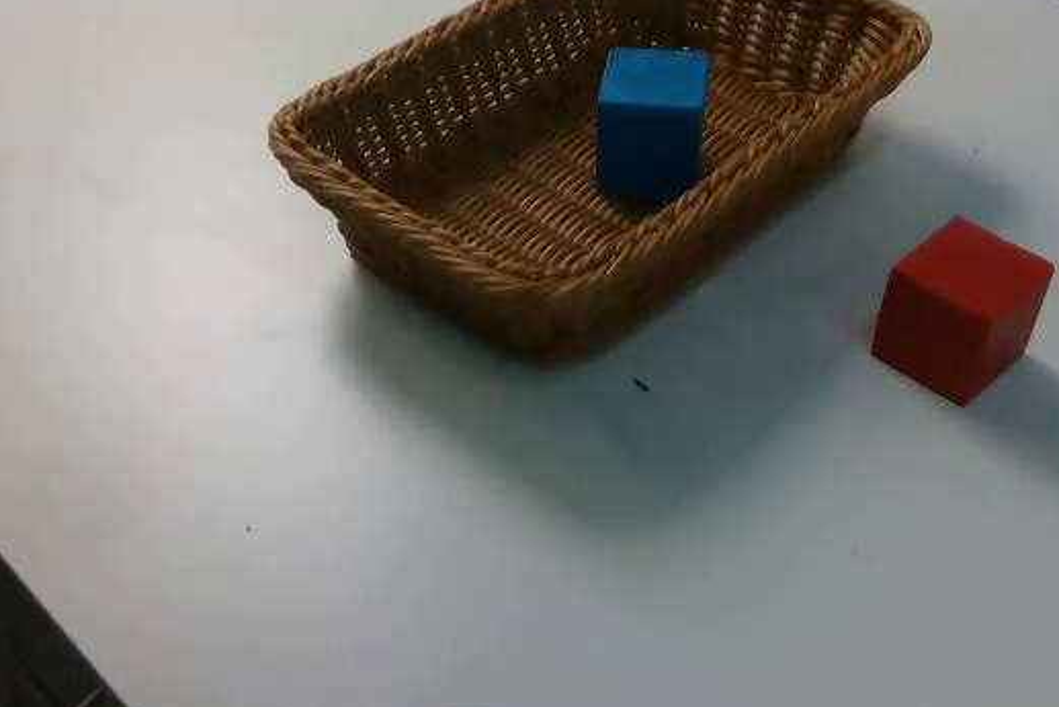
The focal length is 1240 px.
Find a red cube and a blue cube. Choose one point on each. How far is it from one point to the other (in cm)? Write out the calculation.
Red cube: pixel (961, 302), depth ≈ 51.0 cm
Blue cube: pixel (652, 87), depth ≈ 59.2 cm
Difference across the image ≈ 16.4 cm
Depth difference = 59.2 - 51.0 = 8.2 cm
Straight-line distance = √(difference across the image² + depth difference²) = √(16.4² + 8.2²) = 18.3 cm
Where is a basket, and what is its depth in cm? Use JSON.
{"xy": [447, 152], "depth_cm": 64.5}
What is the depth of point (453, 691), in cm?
45.1
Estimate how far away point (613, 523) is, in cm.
50.1
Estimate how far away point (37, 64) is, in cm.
73.5
